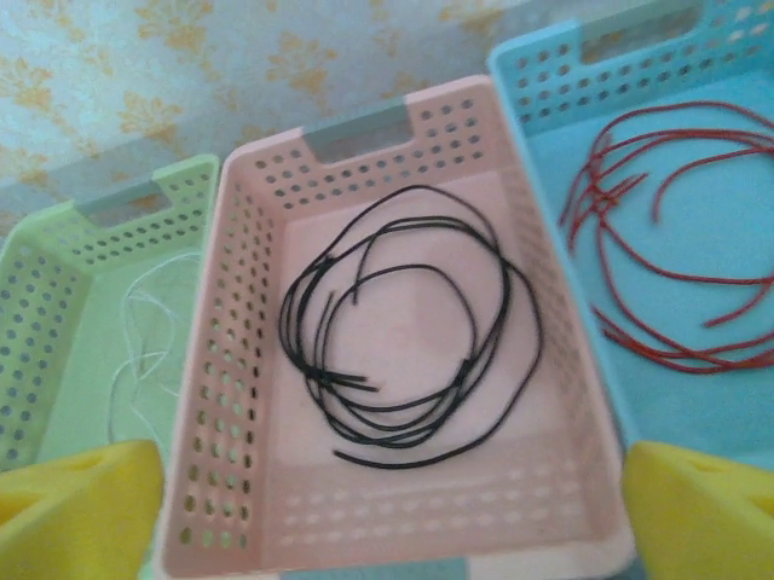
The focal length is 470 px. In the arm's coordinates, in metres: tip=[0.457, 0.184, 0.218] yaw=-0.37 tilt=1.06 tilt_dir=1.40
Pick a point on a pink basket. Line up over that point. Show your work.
Pink basket: at (224, 399)
Spot straight below the gripper: (512, 541)
Error right in the image ≈ -0.156 m
Error up in the image ≈ 0.077 m
Image right, in the arm's axes = (cos(yaw), sin(yaw)) = (cos(-0.37), sin(-0.37)) = (0.932, -0.362)
Image up, in the arm's axes = (-sin(yaw), cos(yaw)) = (0.362, 0.932)
Move = error right × image right + error up × image up = -0.156 × (0.932, -0.362) + 0.077 × (0.362, 0.932) = (-0.118, 0.128) m
New position = tip + move = (0.457, 0.184) + (-0.118, 0.128) = (0.339, 0.312) m
Distance to move = √((-0.118)² + 0.128²) = 0.174 m
Already lined up (within 0.02 m)? 0.174 ≥ 0.02, so no
